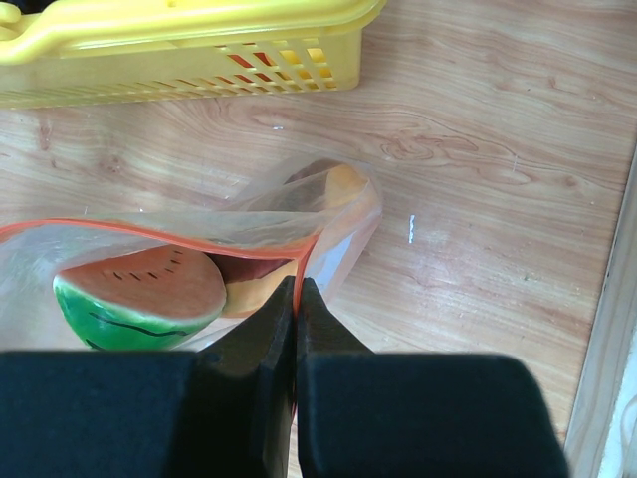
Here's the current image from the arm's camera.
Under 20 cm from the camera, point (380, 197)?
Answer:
No
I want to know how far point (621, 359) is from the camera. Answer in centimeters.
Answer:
28.9
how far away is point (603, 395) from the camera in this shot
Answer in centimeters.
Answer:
30.5
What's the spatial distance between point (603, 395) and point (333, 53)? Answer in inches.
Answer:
13.0
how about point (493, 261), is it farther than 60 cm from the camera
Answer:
No
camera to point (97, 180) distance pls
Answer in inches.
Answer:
16.2
